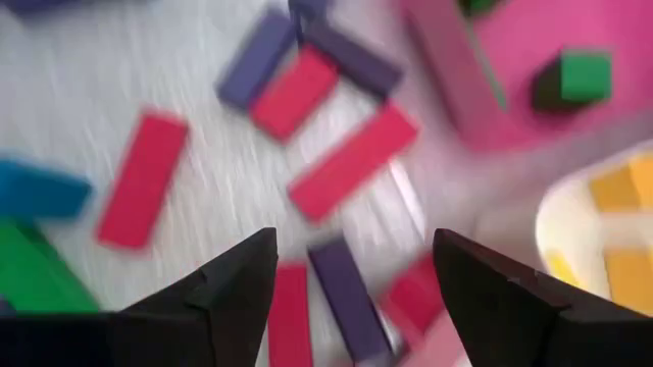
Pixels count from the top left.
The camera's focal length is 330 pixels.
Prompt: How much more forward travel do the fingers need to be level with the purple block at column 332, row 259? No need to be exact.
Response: 7 centimetres

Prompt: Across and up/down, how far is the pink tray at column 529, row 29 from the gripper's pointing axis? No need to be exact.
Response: 14 centimetres to the right, 8 centimetres up

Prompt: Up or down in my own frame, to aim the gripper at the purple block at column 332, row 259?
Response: down

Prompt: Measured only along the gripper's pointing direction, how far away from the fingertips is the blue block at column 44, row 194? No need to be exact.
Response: 8 centimetres

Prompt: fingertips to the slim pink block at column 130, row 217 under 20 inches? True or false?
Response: true

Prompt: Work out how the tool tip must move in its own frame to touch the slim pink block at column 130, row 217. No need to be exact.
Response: 13 centimetres to the left, 4 centimetres down, 9 centimetres forward

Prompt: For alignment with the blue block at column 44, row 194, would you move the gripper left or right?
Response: left

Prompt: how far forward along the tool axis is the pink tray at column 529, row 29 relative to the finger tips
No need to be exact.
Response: 16 centimetres

